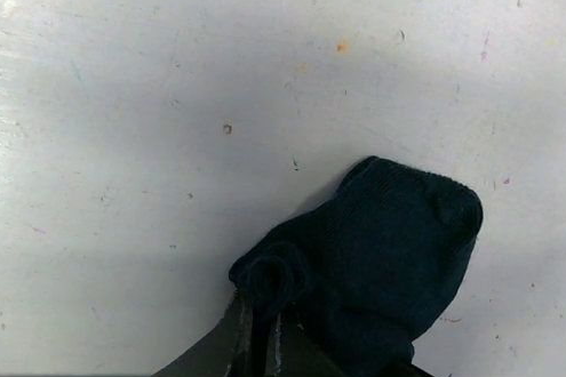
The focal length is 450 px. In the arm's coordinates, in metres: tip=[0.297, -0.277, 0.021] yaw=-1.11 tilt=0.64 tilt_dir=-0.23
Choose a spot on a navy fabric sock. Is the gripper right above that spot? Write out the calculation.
Navy fabric sock: at (371, 265)
Where the gripper would land: (255, 285)
Offset right in the image ≈ 0.041 m
Offset up in the image ≈ 0.005 m
Image right, in the arm's axes = (cos(yaw), sin(yaw)) = (cos(-1.11), sin(-1.11)) = (0.445, -0.896)
Image up, in the arm's axes = (-sin(yaw), cos(yaw)) = (0.896, 0.445)
Move = offset right · image right + offset up · image up = 0.041 · (0.445, -0.896) + 0.005 · (0.896, 0.445) = (0.023, -0.035) m
Goal = tip + move = (0.297, -0.277) + (0.023, -0.035) = (0.320, -0.312) m
Distance to move = √(0.023² + (-0.035)²) = 0.042 m
Lined up (within 0.02 m)? 0.042 ≥ 0.02, so no
